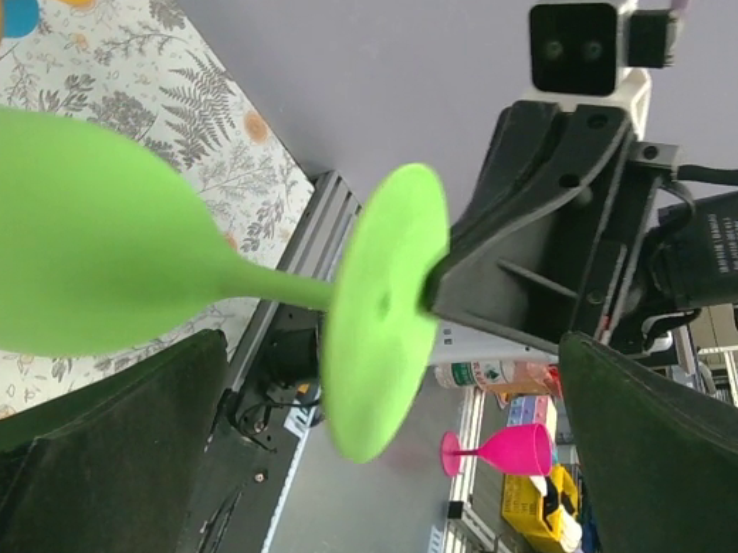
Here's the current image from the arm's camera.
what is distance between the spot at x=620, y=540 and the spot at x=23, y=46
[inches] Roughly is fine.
22in or so.

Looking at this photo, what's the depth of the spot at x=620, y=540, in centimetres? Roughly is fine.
10cm from the camera.

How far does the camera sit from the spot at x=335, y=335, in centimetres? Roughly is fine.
I'd say 11cm.

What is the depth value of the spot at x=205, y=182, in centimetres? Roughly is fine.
Roughly 62cm.

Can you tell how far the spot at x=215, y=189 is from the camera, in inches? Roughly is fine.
Roughly 25in from the viewpoint.

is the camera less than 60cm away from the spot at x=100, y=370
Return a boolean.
True

